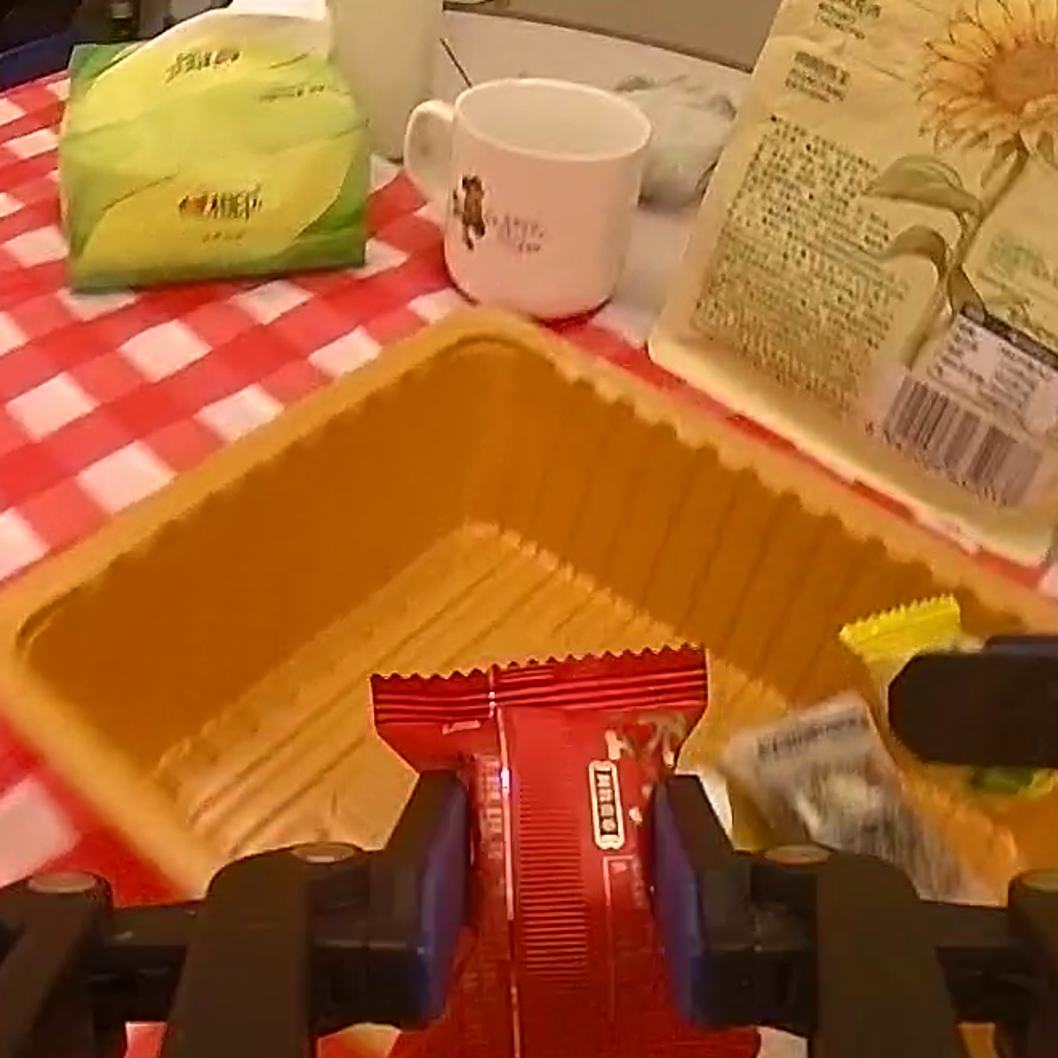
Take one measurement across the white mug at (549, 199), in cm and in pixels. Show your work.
Actual size ~ 7.9 cm
Opposite edges: (448, 181), (634, 215)
Apparent size = sqrt((634 - 448)**2 + (215 - 181)**2) = 189 px
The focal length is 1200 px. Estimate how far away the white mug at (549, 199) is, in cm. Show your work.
Distance = focal length * actual size / apparent size = 1200 * 7.9 / 189 = 50.2 cm
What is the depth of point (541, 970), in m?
0.140
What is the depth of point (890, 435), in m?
0.458
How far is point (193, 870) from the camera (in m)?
0.234
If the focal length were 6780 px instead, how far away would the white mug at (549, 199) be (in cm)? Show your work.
Distance = focal length * actual size / apparent size = 6780 * 7.9 / 189 = 283.4 cm
